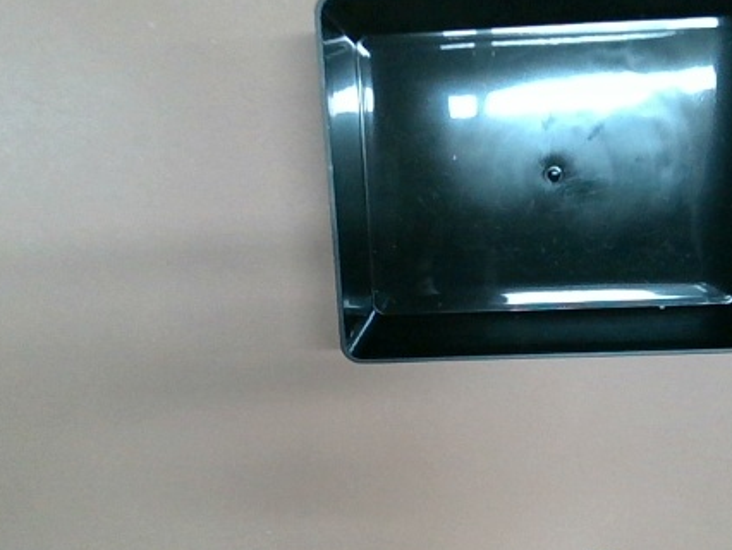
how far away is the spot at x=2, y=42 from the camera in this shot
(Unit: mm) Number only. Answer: 565
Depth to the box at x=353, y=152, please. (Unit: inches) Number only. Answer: 20.6
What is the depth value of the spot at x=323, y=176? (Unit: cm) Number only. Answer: 54.9
